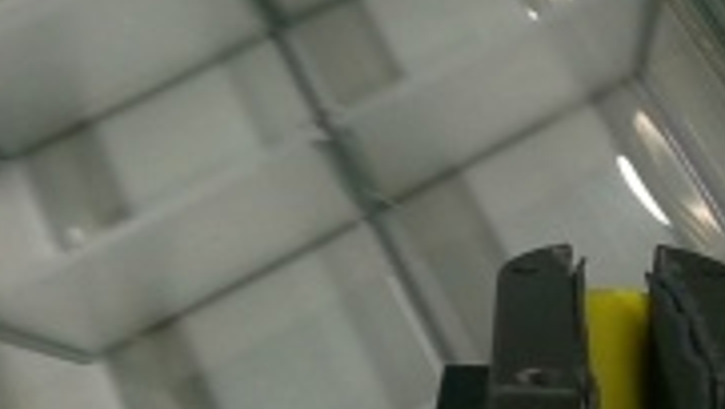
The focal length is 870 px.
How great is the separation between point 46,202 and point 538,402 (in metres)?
0.146

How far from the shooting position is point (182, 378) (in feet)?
0.577

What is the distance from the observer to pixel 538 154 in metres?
0.176

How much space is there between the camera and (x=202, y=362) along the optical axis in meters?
0.176

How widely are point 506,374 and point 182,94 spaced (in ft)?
0.447

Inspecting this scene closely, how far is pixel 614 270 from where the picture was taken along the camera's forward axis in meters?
0.165

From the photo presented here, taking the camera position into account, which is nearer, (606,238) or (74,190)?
(606,238)

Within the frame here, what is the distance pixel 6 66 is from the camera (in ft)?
0.564

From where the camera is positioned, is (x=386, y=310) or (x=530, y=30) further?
(x=386, y=310)

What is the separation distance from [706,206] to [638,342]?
0.274 feet

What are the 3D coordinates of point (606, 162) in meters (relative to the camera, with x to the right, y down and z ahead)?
(0.050, -0.009, 0.172)

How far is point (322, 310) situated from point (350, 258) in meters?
0.012

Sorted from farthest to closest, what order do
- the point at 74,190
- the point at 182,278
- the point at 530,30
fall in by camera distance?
the point at 74,190 > the point at 182,278 > the point at 530,30

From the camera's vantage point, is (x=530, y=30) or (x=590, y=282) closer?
(x=530, y=30)

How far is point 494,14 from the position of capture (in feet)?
0.619

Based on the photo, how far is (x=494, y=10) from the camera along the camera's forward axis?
0.620 feet

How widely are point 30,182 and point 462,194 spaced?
90 mm

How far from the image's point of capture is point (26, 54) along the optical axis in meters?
0.172

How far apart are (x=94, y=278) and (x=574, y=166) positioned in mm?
91

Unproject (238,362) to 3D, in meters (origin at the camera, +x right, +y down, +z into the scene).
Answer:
(-0.023, 0.031, 0.174)

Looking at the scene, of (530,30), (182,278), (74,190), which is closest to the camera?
(530,30)

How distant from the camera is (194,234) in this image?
0.152m

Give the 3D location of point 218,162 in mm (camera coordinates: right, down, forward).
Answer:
(-29, -8, 189)
